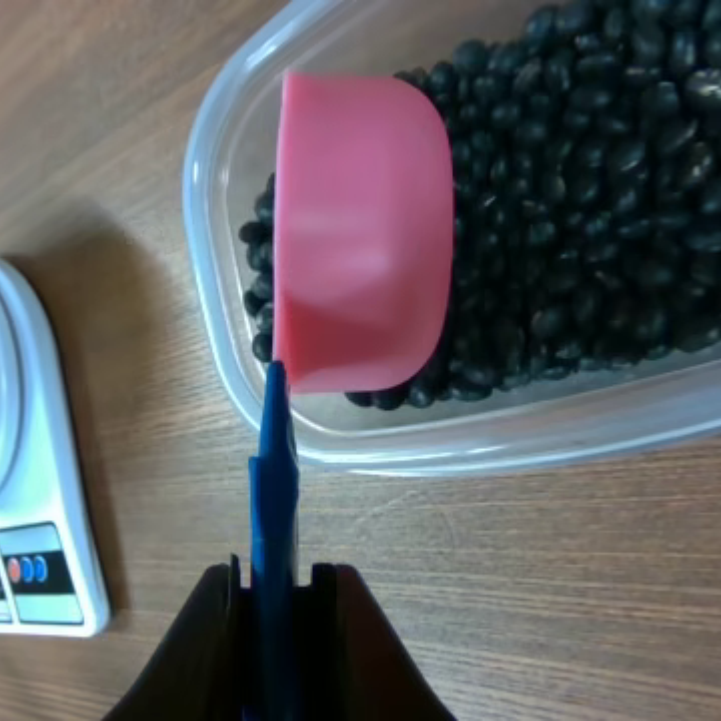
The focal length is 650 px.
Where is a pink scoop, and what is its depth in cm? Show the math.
Pixel: (365, 157)
Edges: (275, 232), (451, 232)
Size in pixels = 451 - 275 = 176 px
Physical size ≈ 3.5 cm
Depth = focal length × physical size / size in pixels = 650 × 3.5 / 176 = 12.9 cm
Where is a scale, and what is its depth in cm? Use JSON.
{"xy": [15, 543], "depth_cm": 35.2}
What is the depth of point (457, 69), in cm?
17.1
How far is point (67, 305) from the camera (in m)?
0.349
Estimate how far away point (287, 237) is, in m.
0.124
